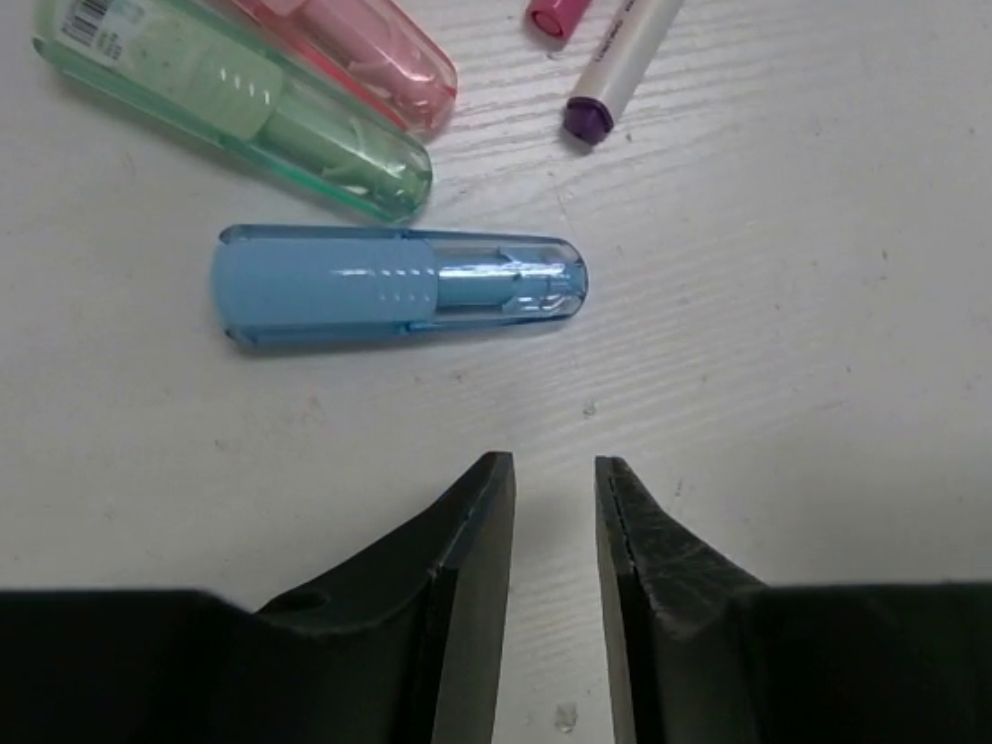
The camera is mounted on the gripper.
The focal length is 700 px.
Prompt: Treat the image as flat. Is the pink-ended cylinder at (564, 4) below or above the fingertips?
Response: above

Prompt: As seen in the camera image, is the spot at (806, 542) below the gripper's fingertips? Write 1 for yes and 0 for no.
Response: 1

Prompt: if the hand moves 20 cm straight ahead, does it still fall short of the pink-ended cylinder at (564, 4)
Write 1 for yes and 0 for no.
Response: 0

